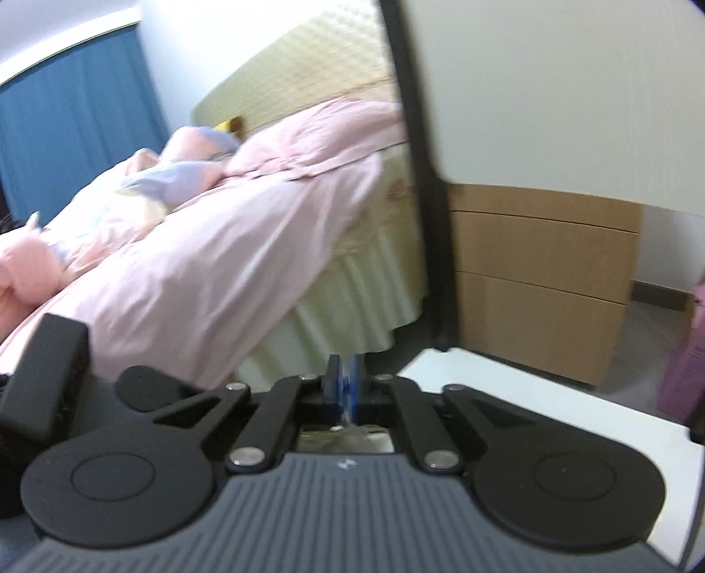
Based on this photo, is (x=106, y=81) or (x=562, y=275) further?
(x=106, y=81)

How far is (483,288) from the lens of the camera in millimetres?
684

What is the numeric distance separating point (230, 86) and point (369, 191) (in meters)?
1.31

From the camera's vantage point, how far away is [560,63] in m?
0.15

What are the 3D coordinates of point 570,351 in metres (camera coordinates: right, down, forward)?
(0.492, 0.146, 0.581)

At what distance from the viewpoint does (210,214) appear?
547 mm

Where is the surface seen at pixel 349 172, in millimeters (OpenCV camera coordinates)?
(12, -230, 648)

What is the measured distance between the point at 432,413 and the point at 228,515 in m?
0.05

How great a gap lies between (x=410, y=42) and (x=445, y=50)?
0.04m

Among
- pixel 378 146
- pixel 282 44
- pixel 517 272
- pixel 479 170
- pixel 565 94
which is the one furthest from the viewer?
pixel 282 44

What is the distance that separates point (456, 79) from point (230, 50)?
1.81 meters

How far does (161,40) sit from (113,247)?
2.49m

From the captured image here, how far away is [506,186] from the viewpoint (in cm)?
23.4

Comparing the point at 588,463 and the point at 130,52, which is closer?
the point at 588,463

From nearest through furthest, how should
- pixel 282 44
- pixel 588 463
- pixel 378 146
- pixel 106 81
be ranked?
pixel 588 463 → pixel 378 146 → pixel 282 44 → pixel 106 81

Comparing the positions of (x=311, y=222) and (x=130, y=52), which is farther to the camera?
(x=130, y=52)

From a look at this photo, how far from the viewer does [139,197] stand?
0.76 m

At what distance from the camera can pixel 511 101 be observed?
0.20 metres

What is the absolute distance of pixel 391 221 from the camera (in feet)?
2.41

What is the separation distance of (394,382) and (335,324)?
1.877 ft

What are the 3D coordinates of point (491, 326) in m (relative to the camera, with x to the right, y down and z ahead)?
(0.350, 0.098, 0.721)

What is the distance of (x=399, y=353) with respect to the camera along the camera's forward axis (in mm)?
823

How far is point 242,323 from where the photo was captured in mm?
514
